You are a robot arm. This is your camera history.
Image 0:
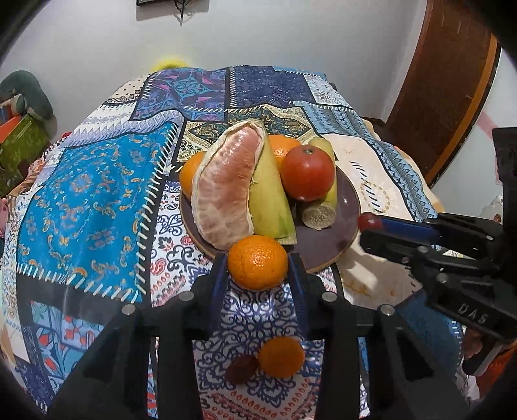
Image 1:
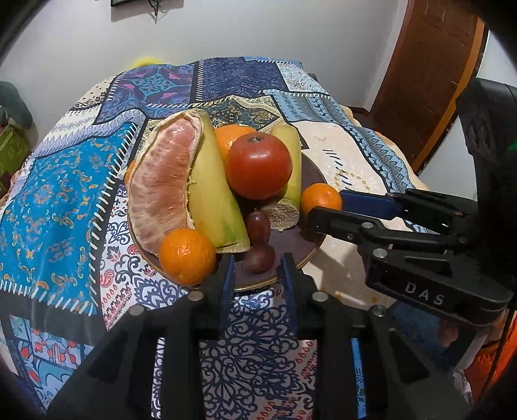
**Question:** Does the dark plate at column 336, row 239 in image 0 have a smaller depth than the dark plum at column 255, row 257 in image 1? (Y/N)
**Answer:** N

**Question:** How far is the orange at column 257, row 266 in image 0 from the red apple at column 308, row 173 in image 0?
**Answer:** approximately 83 millimeters

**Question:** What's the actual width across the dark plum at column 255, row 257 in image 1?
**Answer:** approximately 25 millimeters

